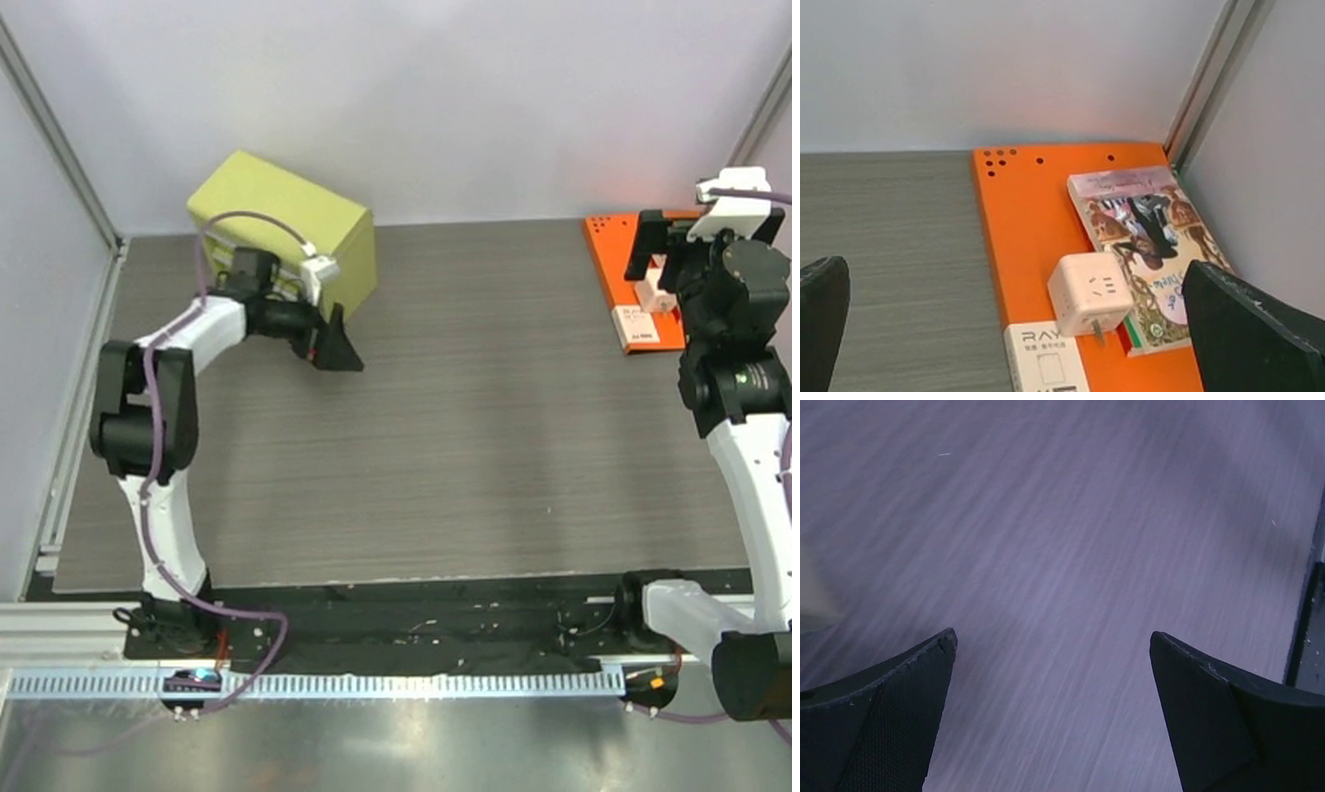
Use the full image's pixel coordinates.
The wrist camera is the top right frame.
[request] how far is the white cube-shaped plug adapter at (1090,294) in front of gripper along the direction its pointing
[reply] 17.9cm
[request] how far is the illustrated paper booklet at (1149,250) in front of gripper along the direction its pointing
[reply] 25.3cm
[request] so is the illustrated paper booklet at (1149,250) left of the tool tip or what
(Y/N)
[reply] N
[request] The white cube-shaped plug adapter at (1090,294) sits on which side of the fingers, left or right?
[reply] right
